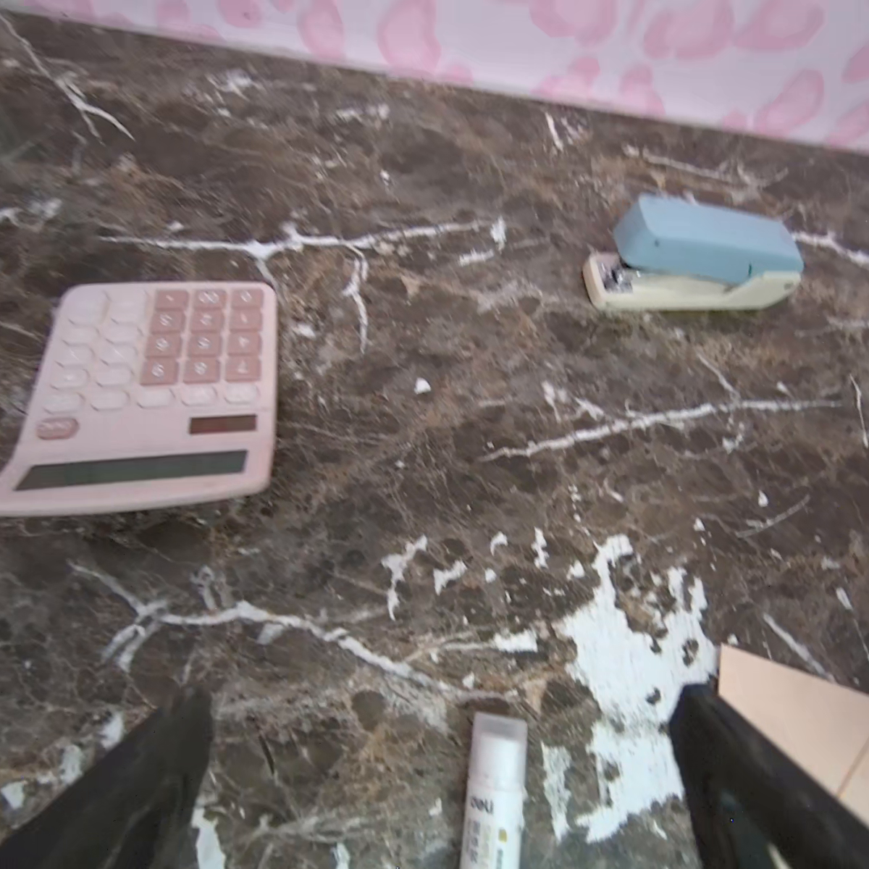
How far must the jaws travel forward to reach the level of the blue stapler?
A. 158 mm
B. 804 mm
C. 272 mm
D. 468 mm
C

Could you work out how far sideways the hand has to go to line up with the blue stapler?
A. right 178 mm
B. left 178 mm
A

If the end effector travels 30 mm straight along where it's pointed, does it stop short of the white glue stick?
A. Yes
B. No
A

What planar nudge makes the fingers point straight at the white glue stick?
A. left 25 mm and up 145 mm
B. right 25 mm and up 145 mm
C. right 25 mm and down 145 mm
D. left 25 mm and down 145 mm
C

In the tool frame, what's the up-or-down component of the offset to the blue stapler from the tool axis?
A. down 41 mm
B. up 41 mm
B

